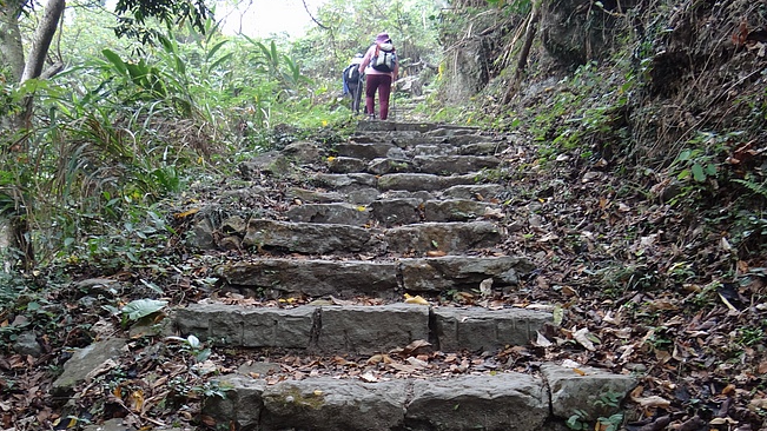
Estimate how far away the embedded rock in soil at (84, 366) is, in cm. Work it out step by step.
Opposite edges: (52, 390), (123, 338)
Real size ≈ 42.4 cm
Apparent size = sqrt((123 - 52)^2 + (390 - 338)^2) = 88 px
Focal length ≈ 560 px
Distance from the camera = focal length * real size / apparent size = 560 * 42.4 / 88 = 269.8 cm
